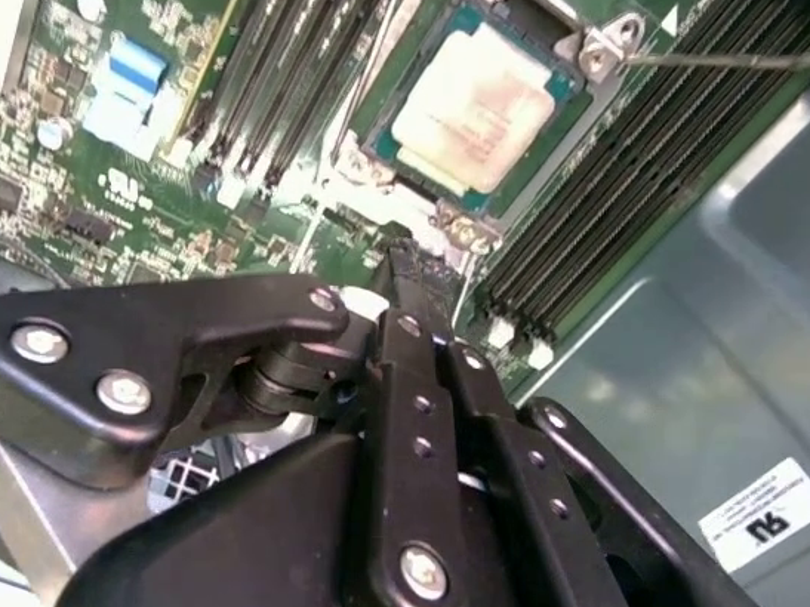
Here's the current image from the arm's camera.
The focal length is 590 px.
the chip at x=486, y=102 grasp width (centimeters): 4.2
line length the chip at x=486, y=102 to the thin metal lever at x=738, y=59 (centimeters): 7.0
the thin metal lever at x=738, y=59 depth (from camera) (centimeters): 14.3
